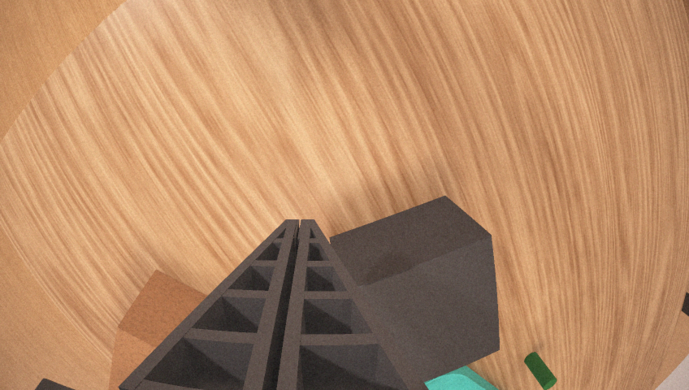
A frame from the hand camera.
### So how far away from us is the box at x=428, y=283 in this picture?
7.5in

### which is deeper the spot at x=146, y=318 or the cylinder at x=540, y=370
The cylinder at x=540, y=370

### Depth reading at the spot at x=291, y=38?
8.2in

